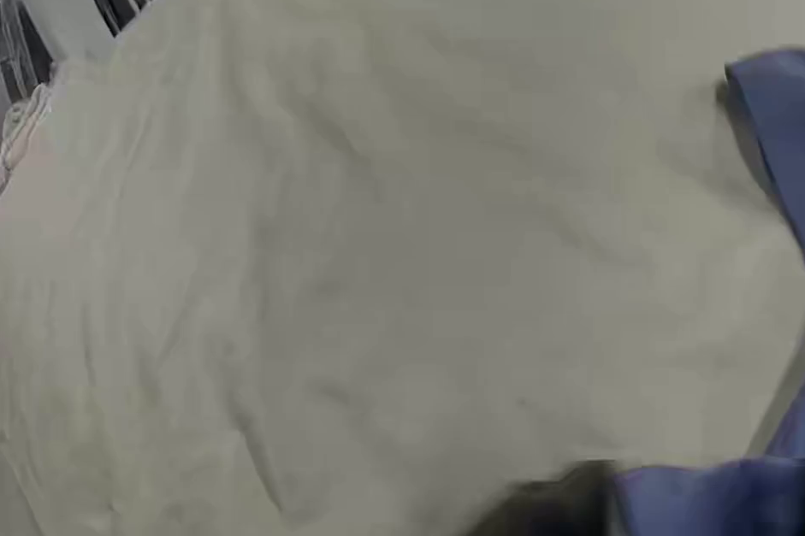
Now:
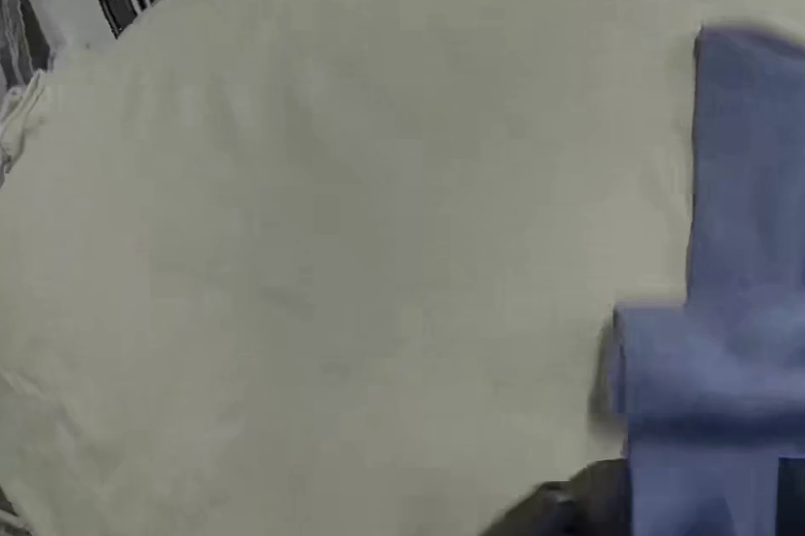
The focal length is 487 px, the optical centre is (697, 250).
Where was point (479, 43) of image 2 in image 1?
[306, 242]
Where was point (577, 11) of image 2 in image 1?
[455, 161]
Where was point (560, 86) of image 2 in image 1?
[403, 366]
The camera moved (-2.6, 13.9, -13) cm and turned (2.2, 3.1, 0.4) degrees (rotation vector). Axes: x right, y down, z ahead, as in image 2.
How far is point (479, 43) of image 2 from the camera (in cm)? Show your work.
Match in image 1: (306, 242)
Lens distortion: too large to triangulate
Estimated depth: about 28.0 cm
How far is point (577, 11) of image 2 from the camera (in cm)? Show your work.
Match in image 1: (455, 161)
Lens distortion: too large to triangulate
Estimated depth: about 31.1 cm
